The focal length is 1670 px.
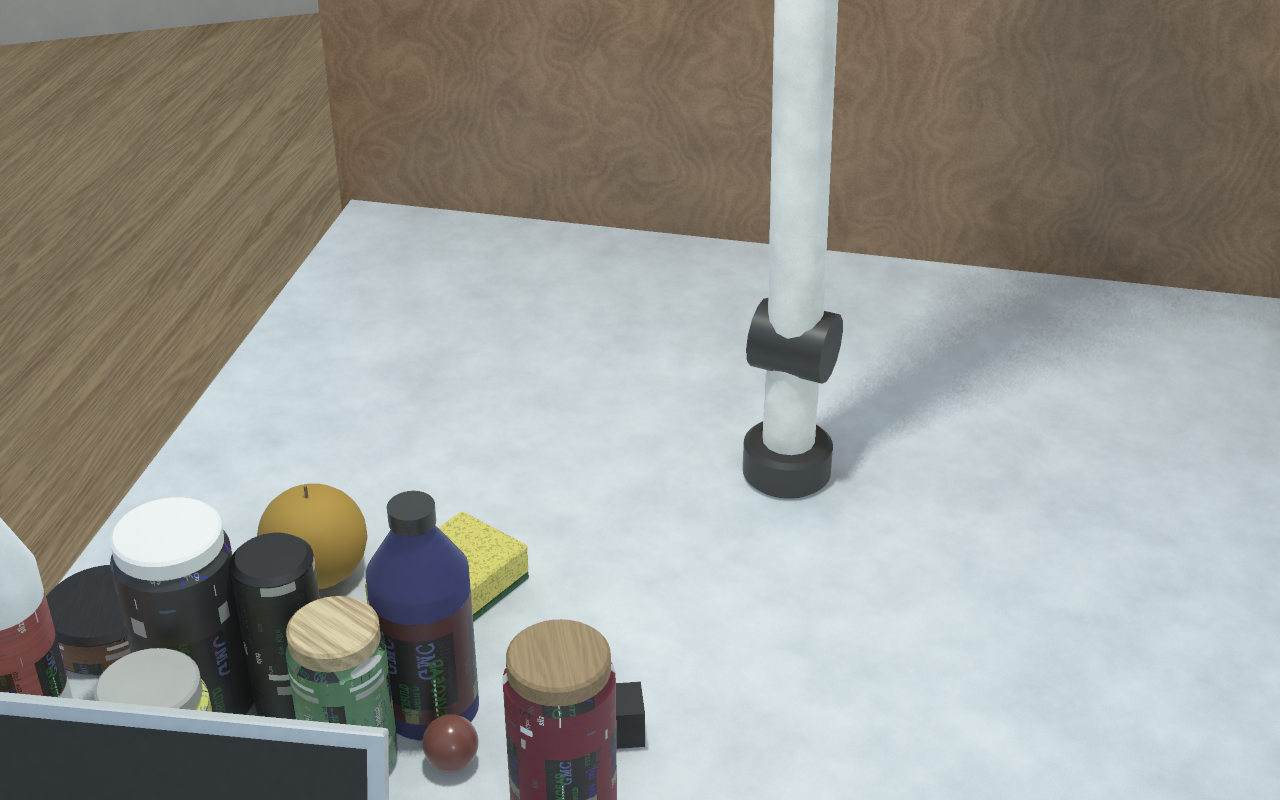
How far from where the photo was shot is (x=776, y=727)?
1.122 m

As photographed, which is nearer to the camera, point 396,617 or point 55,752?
point 55,752

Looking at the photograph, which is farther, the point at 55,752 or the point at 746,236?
the point at 746,236

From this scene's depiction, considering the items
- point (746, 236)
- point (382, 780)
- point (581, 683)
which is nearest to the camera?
point (382, 780)

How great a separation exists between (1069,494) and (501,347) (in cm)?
51.5

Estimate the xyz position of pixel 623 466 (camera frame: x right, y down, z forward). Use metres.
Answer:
(-0.013, 0.054, 1.360)

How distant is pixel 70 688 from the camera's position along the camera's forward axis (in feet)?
3.665

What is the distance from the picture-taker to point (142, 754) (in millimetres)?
858

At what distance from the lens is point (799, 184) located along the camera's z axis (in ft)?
3.829

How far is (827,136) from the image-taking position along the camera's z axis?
3.780ft

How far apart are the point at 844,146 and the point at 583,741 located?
779 millimetres

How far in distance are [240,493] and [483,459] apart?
19.6cm

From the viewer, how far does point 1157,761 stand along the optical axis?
3.599ft

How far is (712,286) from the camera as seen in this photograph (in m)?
1.594

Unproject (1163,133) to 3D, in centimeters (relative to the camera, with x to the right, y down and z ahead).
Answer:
(47.4, -24.1, 150.9)

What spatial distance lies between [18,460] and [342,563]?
1622mm

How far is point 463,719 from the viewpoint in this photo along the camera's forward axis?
1.083 meters

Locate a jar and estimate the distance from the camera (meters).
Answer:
(182,593), 1.037 meters
